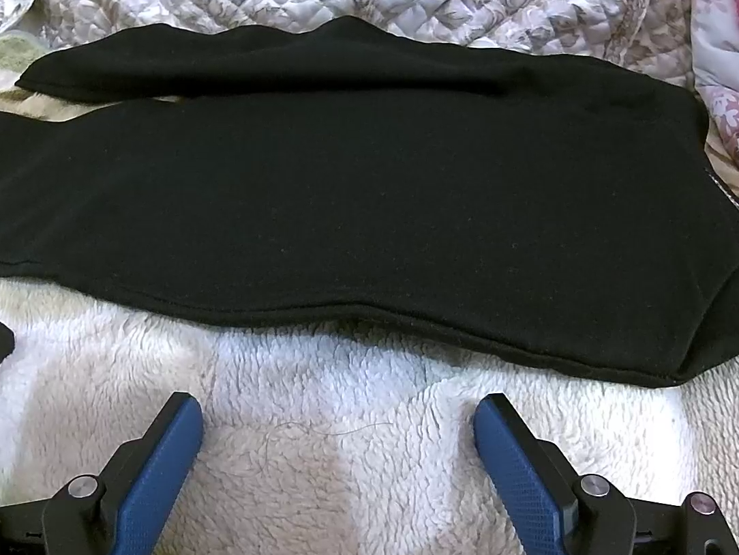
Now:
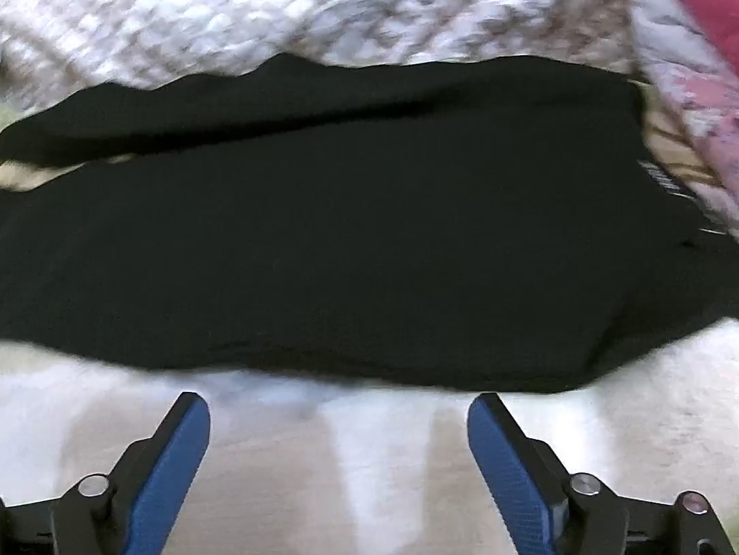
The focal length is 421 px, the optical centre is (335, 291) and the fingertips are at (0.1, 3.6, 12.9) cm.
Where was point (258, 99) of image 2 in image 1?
[319, 56]
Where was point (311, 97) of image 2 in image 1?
[377, 61]
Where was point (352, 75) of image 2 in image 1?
[419, 48]
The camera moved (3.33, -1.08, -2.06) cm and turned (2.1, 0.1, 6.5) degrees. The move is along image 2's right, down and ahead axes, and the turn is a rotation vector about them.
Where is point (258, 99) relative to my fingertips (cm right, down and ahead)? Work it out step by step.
Same point in image 1: (319, 56)
Lens distortion: too large to triangulate
Depth ≈ 26.9 cm
Right of the camera ≈ -5.4 cm
Down from the camera ≈ -13.4 cm
From the fingertips = (right, down, depth) − fingertips = (-5.4, -13.4, 26.9) − (0.1, 3.6, 12.9) = (-5.5, -17.0, 14.0) cm
Would closing now pinch that exact spot? no
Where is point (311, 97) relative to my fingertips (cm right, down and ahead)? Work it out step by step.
Same point in image 1: (377, 61)
Lens distortion: too large to triangulate
Depth ≈ 26.8 cm
Right of the camera ≈ -1.6 cm
Down from the camera ≈ -13.3 cm
From the fingertips = (right, down, depth) − fingertips = (-1.6, -13.3, 26.8) − (0.1, 3.6, 12.9) = (-1.7, -16.9, 13.9) cm
Would closing now pinch that exact spot? no
